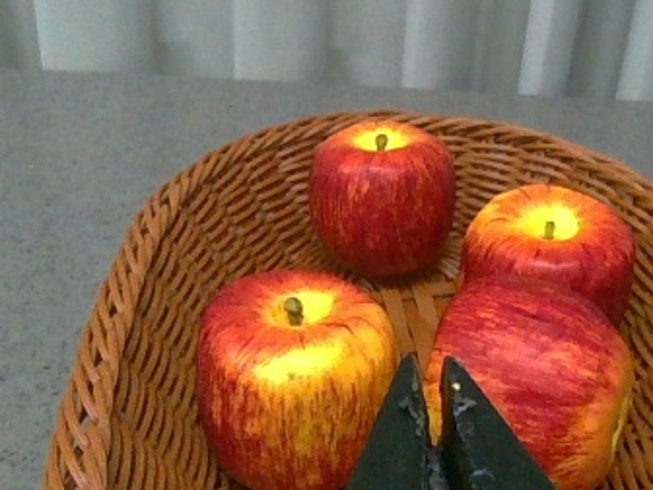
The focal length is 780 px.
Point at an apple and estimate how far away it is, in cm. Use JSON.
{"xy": [298, 358], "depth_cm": 23.1}
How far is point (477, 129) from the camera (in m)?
0.41
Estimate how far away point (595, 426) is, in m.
0.23
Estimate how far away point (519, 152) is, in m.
0.40
